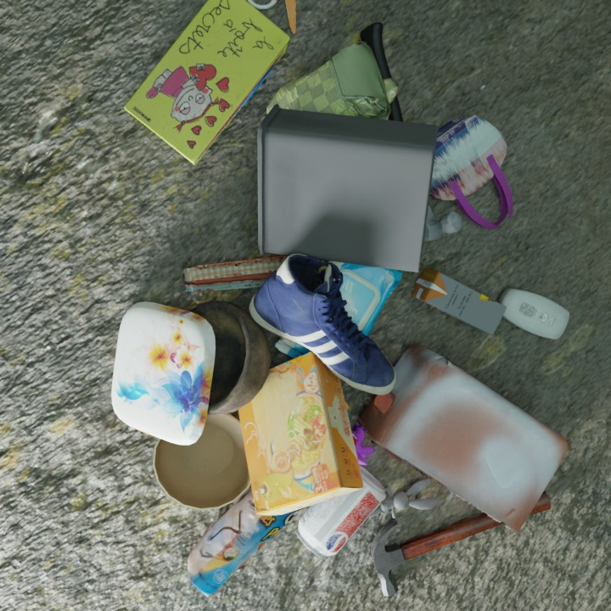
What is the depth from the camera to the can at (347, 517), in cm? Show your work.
Opposite edges: (373, 476), (306, 547)
Physical span across the line of sight ≈ 14.9 cm
Span in pixels = √((373 - 306)² + (547 - 476)²) = 98 px
Focal length ≈ 780 px
Distance from the camera = focal length × physical span / span in pixels = 780 × 14.9 / 98 = 118.6 cm
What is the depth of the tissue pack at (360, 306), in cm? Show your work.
Opposite edges: (275, 347), (402, 272)
Physical span across the line of sight ≈ 21.8 cm
Span in pixels = √((402 - 275)² + (347 - 272)²) = 147 px
Distance from the camera = focal length × physical span / span in pixels = 780 × 21.8 / 147 = 115.7 cm
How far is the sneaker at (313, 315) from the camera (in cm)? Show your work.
Opposite edges: (257, 291), (394, 384)
Physical span across the line of sight ≈ 22.4 cm
Span in pixels = √((394 - 257)² + (384 - 291)²) = 166 px
Distance from the camera = focal length × physical span / span in pixels = 780 × 22.4 / 166 = 105.3 cm
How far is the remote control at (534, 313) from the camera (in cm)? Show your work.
Opposite edges: (499, 299), (566, 327)
Physical span across the line of sight ≈ 11.3 cm
Span in pixels = √((566 - 499)² + (327 - 299)²) = 73 px
Distance from the camera = focal length × physical span / span in pixels = 780 × 11.3 / 73 = 120.7 cm
